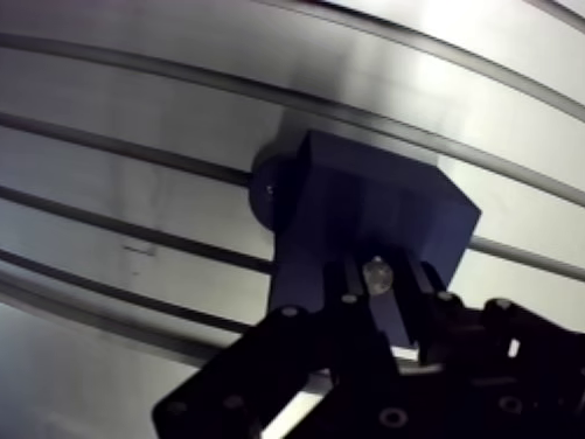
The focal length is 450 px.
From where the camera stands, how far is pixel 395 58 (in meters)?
0.22

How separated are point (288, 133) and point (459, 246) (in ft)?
0.35

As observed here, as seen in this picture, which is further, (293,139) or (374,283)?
(293,139)

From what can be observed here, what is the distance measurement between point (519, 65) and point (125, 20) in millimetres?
216

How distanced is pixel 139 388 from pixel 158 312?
0.218ft

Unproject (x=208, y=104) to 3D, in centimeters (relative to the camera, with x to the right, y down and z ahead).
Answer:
(-4.5, -6.1, 23.0)

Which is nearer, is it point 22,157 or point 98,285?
point 22,157

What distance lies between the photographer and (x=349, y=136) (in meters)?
0.24

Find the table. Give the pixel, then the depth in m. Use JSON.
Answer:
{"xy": [97, 152], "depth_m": 0.242}

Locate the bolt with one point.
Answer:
(377, 273)

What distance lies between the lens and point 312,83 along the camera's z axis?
8.84 inches

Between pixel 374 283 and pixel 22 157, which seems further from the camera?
pixel 22 157

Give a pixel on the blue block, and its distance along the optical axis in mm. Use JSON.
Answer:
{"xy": [380, 210], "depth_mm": 177}

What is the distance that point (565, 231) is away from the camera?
0.25m

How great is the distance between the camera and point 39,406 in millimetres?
316

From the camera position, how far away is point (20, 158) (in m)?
0.24

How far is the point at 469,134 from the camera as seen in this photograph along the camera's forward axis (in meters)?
0.23

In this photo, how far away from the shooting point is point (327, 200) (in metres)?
0.18

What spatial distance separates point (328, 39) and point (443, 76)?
6.4 cm

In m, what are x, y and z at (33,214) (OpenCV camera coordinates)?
(-0.170, -0.004, 0.258)
